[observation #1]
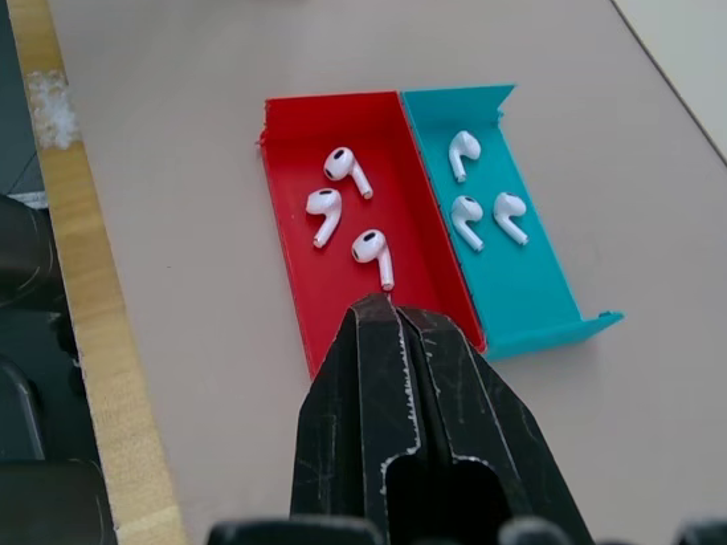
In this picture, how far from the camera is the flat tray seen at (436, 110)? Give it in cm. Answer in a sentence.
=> That's 30.6 centimetres.
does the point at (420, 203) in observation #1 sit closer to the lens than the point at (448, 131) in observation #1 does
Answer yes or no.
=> yes
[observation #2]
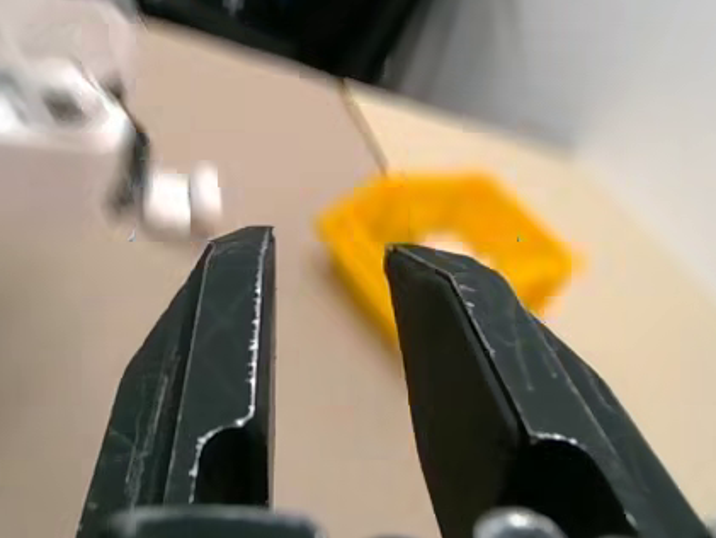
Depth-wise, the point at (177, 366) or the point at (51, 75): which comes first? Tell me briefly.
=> Closer: the point at (177, 366)
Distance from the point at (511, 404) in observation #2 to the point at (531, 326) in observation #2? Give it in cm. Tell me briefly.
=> About 1.1 centimetres, straight-line.
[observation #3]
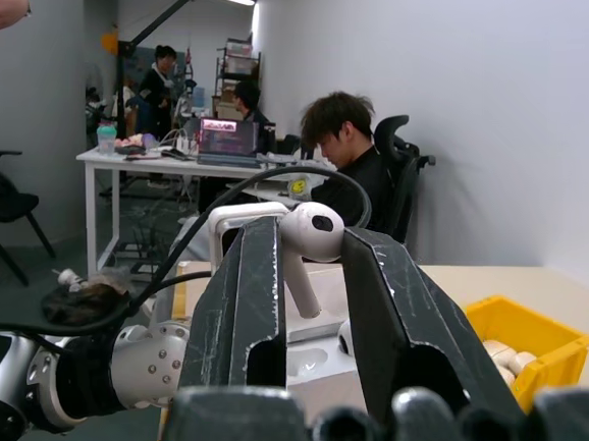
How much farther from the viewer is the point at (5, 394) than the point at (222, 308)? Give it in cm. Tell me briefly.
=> Roughly 19.9 centimetres.
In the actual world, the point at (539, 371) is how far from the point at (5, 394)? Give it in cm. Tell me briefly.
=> approx 45.3 centimetres
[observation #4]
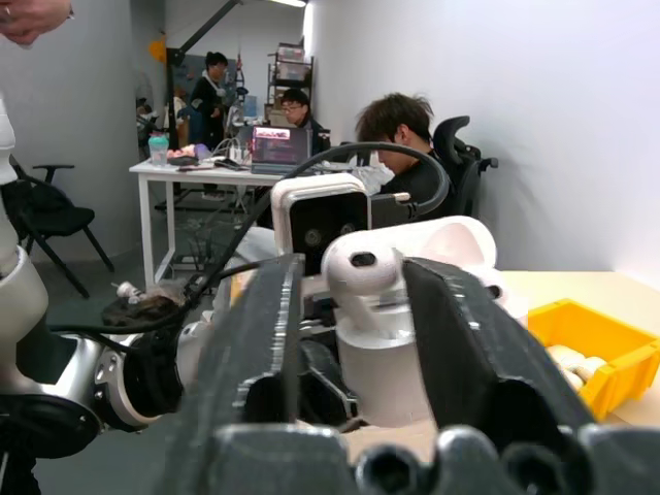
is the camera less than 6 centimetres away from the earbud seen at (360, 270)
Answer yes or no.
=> no
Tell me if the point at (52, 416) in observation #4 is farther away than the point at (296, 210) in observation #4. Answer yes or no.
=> yes
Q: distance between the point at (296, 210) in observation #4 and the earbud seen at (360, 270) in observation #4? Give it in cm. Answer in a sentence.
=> The distance is about 8.4 centimetres.
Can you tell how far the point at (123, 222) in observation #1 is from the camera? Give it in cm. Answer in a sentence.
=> I'd estimate 25.9 centimetres.
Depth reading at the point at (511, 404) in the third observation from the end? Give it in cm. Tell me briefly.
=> Close to 6.5 centimetres.
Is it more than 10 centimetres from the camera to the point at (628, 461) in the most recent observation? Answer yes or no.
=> no
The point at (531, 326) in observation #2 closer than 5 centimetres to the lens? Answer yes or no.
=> no
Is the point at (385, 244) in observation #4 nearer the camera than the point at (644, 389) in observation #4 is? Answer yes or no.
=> yes
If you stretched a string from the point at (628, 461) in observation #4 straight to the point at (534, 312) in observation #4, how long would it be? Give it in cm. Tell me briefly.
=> Around 50.8 centimetres, point to point.
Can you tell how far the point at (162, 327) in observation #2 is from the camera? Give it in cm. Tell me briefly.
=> Around 6.9 centimetres.
